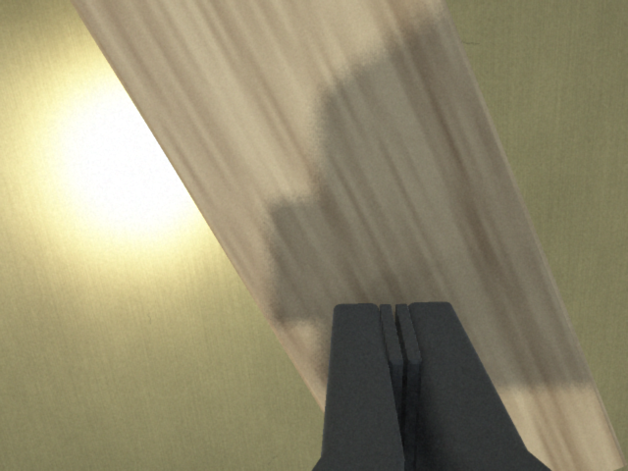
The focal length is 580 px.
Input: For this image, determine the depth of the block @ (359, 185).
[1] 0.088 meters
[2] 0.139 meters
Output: [1] 0.088 meters
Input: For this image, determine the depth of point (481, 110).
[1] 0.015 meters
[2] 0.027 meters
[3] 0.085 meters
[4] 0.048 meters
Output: [3] 0.085 meters
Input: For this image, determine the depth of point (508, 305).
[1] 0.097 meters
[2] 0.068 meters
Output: [1] 0.097 meters
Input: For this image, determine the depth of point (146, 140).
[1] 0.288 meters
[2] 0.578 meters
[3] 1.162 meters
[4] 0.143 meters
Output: [4] 0.143 meters
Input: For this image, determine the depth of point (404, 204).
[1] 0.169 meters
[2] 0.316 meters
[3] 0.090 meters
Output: [3] 0.090 meters
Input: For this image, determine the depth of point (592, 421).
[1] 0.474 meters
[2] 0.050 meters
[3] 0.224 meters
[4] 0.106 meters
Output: [4] 0.106 meters
